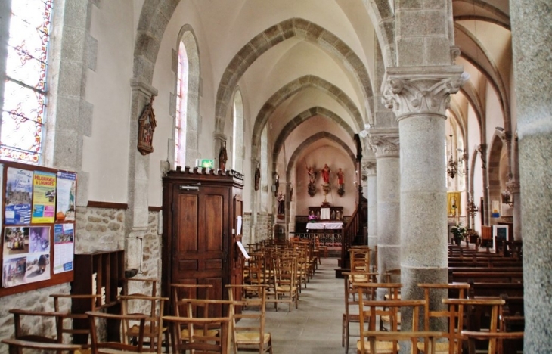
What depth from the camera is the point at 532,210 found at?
57.6 inches

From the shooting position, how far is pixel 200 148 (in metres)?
10.2

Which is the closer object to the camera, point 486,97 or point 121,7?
point 121,7

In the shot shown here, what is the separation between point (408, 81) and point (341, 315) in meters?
4.49

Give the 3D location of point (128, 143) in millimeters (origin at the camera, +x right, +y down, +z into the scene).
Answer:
(-2160, -492, 6801)

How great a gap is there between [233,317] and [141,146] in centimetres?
376

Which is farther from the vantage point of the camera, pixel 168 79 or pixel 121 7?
pixel 168 79

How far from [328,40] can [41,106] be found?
8210 mm

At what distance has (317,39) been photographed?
12.1 m

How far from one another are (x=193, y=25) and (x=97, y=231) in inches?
219

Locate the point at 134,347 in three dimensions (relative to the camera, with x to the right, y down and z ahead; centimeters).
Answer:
(-102, 123, 335)

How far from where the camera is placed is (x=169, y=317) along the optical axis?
338 centimetres

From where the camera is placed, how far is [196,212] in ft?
24.6

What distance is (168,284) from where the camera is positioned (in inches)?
288

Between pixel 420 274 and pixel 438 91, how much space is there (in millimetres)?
1985

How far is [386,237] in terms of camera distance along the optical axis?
901 cm

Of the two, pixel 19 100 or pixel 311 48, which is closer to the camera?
pixel 19 100

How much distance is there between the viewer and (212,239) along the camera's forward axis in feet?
24.7

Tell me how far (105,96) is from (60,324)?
338cm

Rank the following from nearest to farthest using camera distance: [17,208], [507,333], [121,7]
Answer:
[507,333] < [17,208] < [121,7]

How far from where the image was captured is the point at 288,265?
990cm

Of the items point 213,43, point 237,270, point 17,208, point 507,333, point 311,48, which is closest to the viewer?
point 507,333

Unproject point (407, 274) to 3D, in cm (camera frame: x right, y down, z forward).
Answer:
(142, 105, 502)
